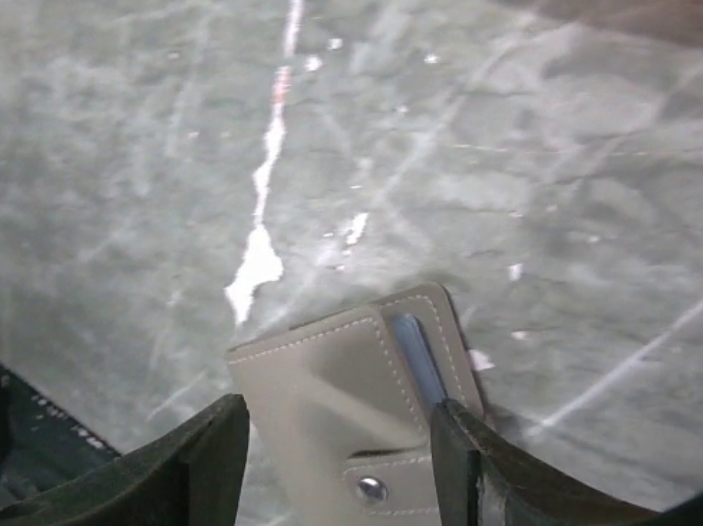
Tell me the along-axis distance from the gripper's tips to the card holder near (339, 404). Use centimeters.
1.4
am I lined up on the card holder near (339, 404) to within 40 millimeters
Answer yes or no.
yes
